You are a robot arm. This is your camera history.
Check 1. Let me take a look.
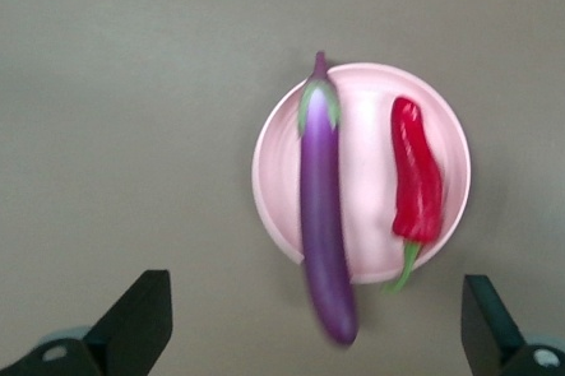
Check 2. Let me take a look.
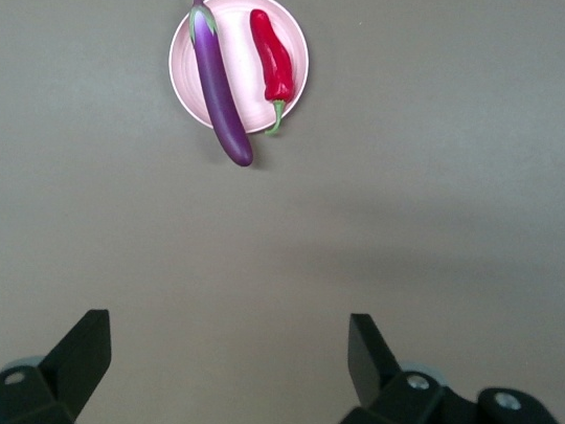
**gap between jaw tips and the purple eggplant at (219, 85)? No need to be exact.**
17 inches

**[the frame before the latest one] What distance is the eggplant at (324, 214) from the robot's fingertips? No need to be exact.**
10 inches

